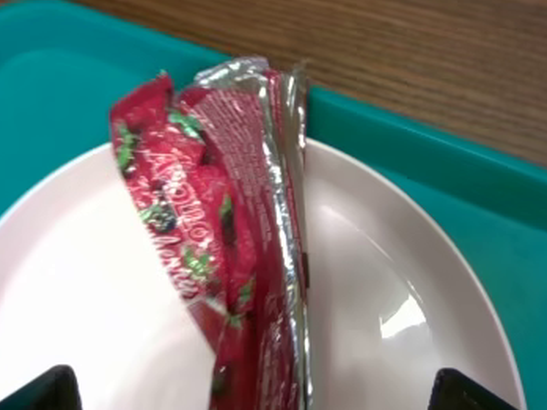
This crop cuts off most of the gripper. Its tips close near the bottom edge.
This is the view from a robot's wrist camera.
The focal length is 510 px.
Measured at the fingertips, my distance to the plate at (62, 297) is 4 in.
